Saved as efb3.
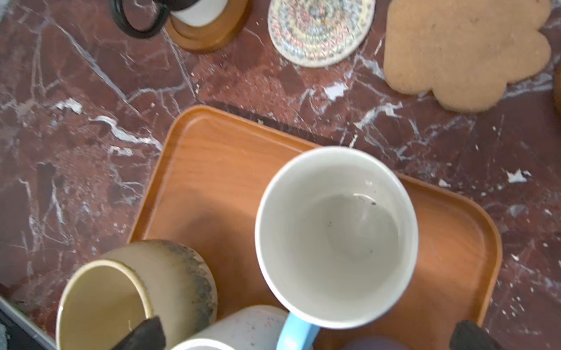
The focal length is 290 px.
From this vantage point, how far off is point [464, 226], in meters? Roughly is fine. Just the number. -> 0.21
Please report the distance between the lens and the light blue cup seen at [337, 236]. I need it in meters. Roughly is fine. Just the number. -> 0.25
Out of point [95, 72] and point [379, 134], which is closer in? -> point [379, 134]
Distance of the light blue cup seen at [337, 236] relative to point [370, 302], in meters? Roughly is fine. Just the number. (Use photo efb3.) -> 0.10
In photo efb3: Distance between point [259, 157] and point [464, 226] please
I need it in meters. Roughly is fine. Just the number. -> 0.18
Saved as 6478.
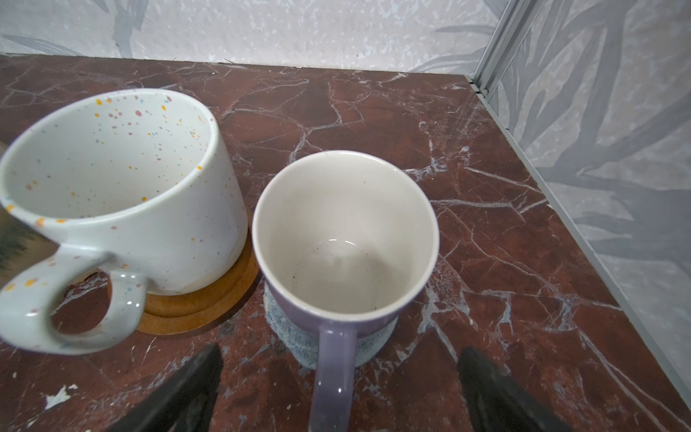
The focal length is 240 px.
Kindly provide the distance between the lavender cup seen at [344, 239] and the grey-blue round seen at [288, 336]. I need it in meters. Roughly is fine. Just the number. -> 0.08
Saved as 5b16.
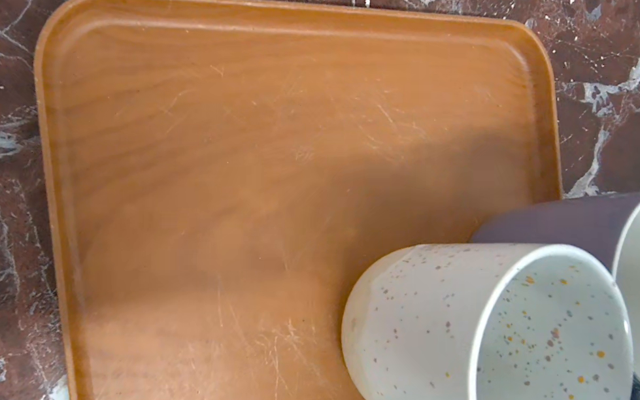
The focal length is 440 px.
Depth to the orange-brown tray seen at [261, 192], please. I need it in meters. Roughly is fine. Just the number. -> 0.23
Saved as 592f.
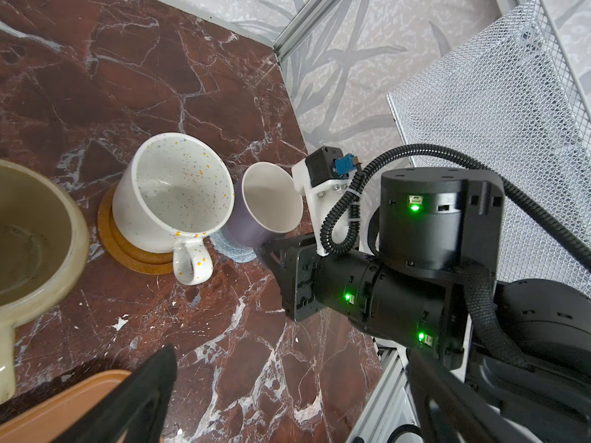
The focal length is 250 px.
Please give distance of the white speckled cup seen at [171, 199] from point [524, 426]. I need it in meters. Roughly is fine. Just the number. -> 0.34
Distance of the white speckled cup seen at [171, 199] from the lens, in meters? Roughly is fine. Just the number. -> 0.29
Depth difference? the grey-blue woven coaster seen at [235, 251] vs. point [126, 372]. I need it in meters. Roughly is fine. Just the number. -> 0.12
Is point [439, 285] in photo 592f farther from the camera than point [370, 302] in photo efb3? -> Yes
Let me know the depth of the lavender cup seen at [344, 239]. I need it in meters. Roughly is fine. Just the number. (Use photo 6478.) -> 0.20
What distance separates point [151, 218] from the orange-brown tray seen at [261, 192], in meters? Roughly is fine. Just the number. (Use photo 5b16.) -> 0.06
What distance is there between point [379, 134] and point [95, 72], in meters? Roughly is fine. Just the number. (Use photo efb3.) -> 0.36
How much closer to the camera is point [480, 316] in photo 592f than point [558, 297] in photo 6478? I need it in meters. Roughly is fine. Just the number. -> 0.06
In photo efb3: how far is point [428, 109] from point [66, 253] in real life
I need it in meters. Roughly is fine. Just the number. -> 0.41
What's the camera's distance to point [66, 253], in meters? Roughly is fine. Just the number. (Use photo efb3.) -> 0.37
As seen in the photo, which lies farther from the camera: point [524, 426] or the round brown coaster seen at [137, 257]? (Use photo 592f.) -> round brown coaster seen at [137, 257]
